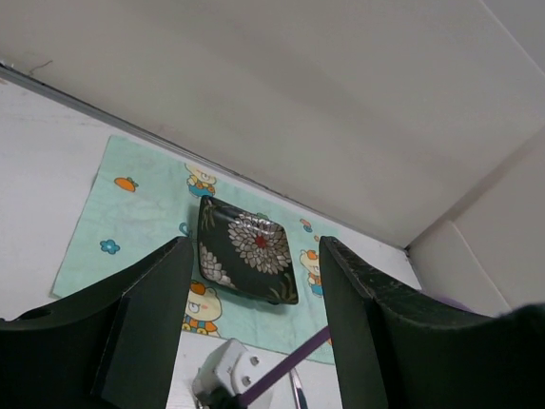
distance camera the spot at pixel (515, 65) Around 0.787 m
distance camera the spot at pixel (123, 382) Around 0.081 m
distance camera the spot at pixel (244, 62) Around 0.697 m
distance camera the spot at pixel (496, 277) Around 0.922 m
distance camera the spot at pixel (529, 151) Around 0.952 m
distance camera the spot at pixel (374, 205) Around 1.014 m
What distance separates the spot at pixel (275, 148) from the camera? Around 0.839 m
